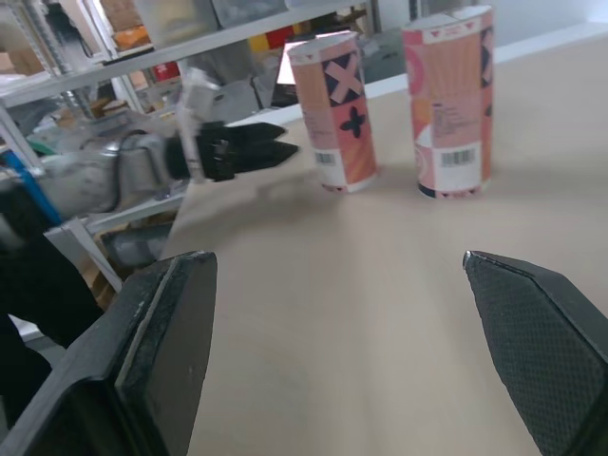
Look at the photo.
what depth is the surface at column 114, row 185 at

0.399 m

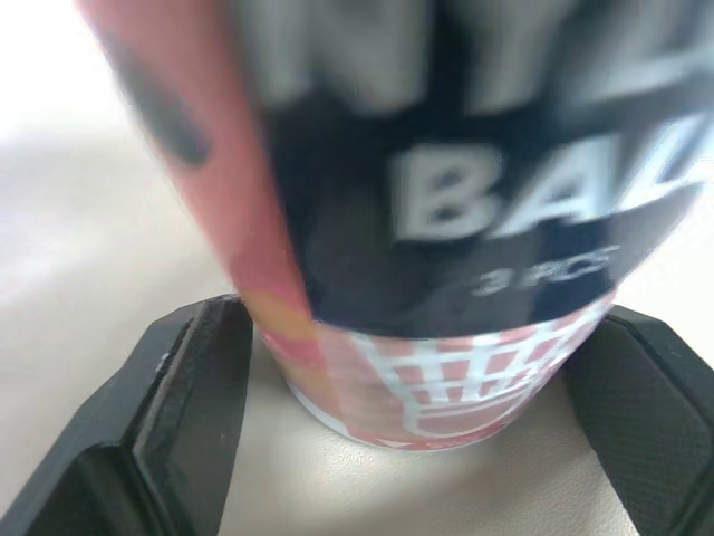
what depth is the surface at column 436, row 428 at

0.071 m

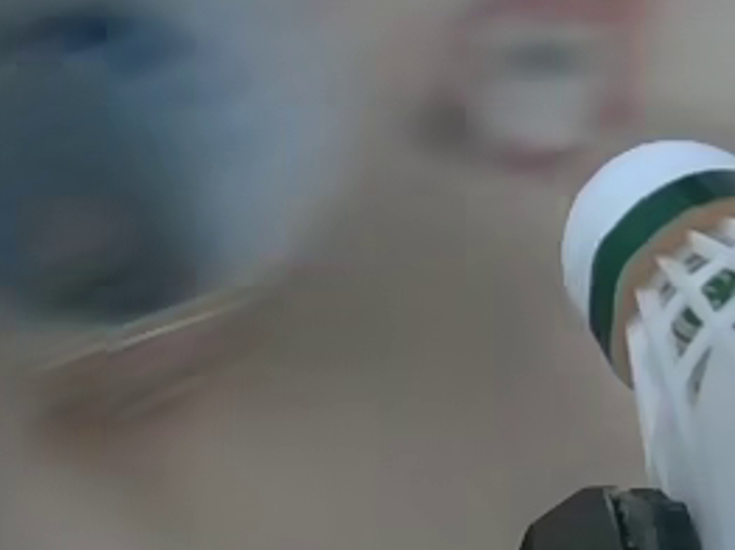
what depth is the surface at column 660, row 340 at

0.092 m

